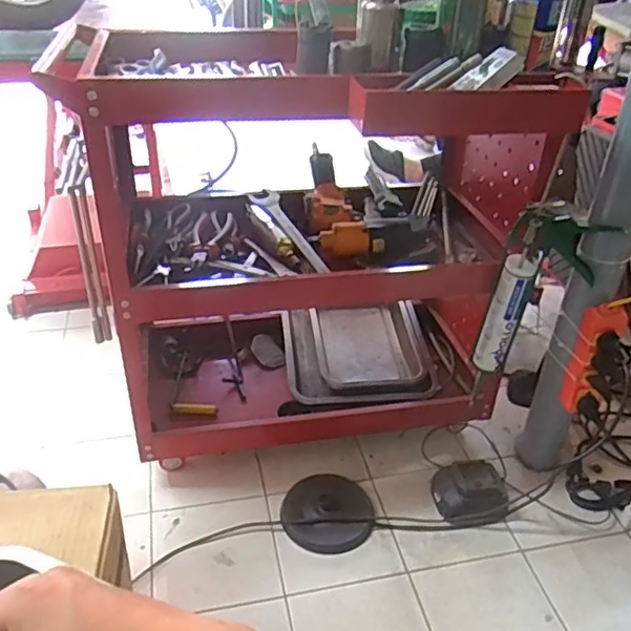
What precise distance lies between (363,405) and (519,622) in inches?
17.00

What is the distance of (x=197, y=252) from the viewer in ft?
3.317

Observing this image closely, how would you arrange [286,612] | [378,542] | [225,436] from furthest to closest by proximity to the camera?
1. [225,436]
2. [378,542]
3. [286,612]

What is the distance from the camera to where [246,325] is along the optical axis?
1.344 meters

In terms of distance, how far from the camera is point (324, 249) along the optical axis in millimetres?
1086

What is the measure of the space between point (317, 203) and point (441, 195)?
0.245 m

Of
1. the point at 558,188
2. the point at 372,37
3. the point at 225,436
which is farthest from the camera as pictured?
the point at 558,188

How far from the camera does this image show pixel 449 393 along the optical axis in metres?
1.263

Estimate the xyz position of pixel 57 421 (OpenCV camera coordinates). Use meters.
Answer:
(-0.503, 0.207, 1.213)

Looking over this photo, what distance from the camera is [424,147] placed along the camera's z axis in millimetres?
2453

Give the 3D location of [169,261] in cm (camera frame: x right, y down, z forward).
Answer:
(-24.0, -8.8, 102.4)

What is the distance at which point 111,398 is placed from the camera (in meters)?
1.251

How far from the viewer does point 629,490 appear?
109.7cm

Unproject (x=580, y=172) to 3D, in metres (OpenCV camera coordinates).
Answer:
(0.618, -0.334, 1.454)

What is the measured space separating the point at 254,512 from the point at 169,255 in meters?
0.459

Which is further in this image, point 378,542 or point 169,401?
point 169,401

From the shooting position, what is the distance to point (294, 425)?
46.42 inches

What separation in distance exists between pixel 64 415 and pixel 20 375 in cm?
15.3

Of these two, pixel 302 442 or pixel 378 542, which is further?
pixel 302 442

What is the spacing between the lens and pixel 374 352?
1.279 metres

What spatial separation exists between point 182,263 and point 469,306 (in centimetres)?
57.0

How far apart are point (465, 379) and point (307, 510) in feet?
1.379

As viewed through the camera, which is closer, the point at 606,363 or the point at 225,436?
the point at 606,363
